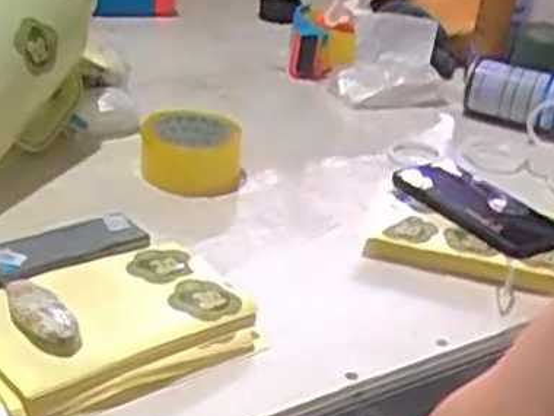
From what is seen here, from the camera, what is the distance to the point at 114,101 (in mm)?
997

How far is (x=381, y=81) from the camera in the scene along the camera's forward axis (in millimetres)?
1136

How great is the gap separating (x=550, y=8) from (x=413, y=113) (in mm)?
210

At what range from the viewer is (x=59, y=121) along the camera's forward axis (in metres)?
0.934

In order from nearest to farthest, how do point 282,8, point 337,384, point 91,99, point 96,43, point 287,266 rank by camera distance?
point 337,384 < point 287,266 < point 91,99 < point 96,43 < point 282,8

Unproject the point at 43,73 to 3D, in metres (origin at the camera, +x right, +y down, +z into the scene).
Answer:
(-0.225, -0.129, 0.874)

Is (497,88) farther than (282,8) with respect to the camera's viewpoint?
No

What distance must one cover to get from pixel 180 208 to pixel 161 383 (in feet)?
1.085

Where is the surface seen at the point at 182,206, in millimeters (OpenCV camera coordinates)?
(-97, -1, 939)

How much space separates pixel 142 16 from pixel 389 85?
0.375 meters

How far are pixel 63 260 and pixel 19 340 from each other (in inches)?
3.88

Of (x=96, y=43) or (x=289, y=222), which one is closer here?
(x=289, y=222)

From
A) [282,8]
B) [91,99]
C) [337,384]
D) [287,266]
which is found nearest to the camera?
[337,384]

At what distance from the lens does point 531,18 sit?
1.142 metres

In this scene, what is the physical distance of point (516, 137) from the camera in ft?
3.507

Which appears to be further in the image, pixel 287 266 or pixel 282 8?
pixel 282 8

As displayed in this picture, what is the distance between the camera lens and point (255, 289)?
73.3cm

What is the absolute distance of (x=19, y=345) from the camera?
2.120ft

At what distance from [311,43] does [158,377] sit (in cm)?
63.5

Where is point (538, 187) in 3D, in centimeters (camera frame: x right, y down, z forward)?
(28.3, -2.2, 100.6)

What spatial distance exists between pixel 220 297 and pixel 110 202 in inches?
9.91

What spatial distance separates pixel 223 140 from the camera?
97.0 centimetres

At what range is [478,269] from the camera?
0.801 m
